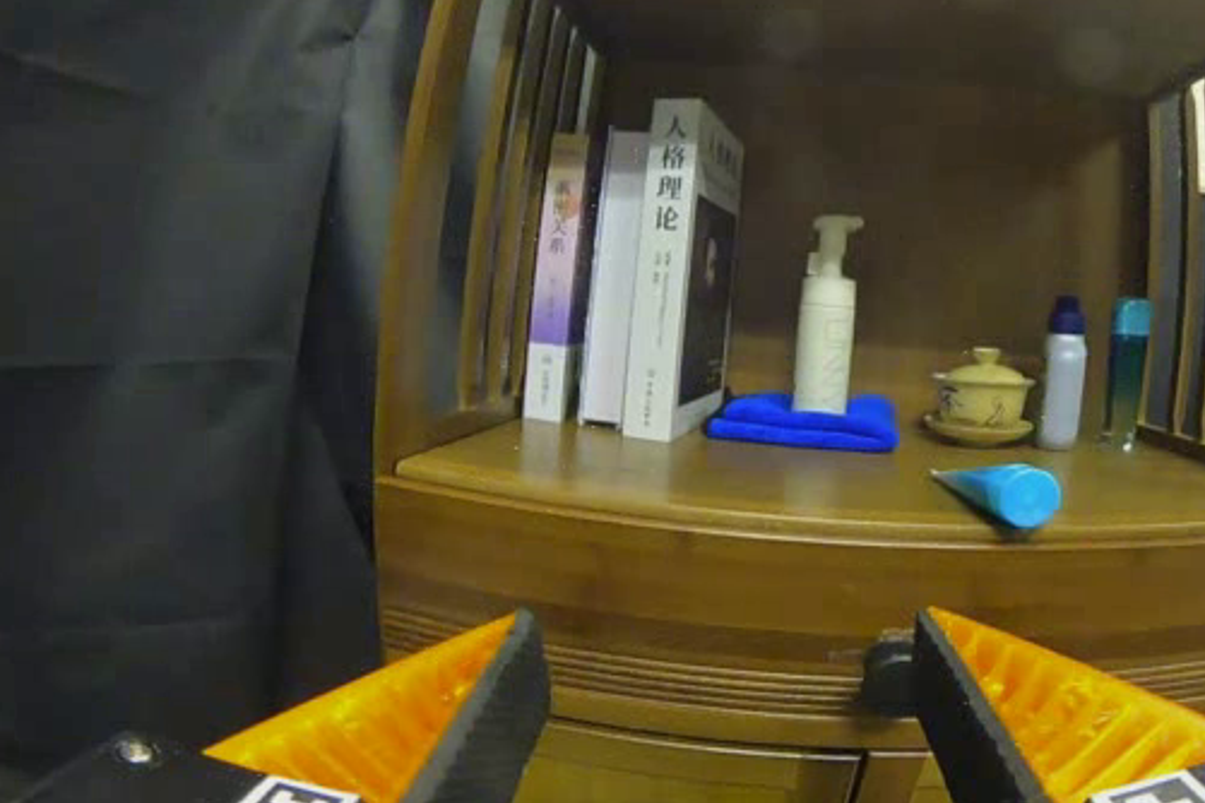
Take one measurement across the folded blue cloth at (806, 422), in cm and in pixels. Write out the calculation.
Actual span ≈ 13.2 cm
Edge pixels: (710, 420), (895, 424)
Span in pixels = √((895 − 710)² + (424 − 420)²) = 185 px
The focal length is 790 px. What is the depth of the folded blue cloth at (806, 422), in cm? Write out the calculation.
Distance = focal length × actual span / span in pixels = 790 × 13.2 / 185 = 56.4 cm
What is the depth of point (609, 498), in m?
0.36
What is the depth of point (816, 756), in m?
0.34
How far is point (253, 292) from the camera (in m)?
0.89
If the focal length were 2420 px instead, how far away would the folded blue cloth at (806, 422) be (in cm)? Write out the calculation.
Distance = focal length × actual span / span in pixels = 2420 × 13.2 / 185 = 172.7 cm
